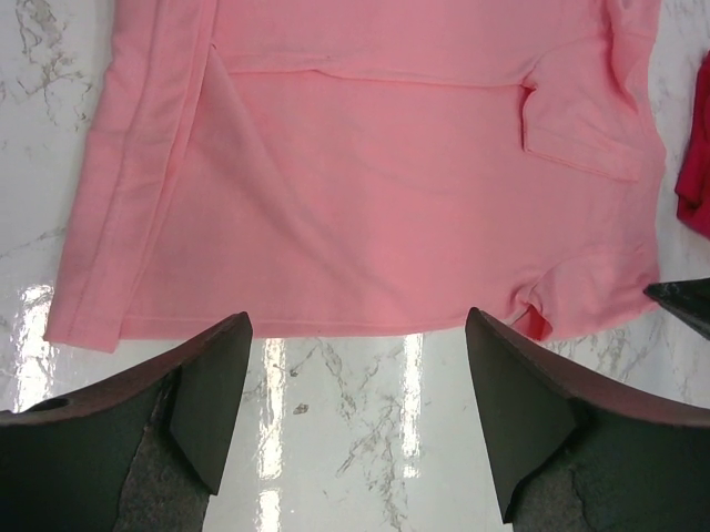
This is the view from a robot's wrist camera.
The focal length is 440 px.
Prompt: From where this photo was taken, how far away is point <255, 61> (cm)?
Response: It's about 28.1cm away.

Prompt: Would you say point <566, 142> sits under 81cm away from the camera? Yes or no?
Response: Yes.

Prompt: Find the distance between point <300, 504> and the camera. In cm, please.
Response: I'd estimate 28.6cm.

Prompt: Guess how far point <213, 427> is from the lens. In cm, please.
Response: Around 11.0cm.

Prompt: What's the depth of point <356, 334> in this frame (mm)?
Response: 309mm or so.

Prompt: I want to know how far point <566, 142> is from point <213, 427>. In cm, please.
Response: Best guess: 42.6cm.

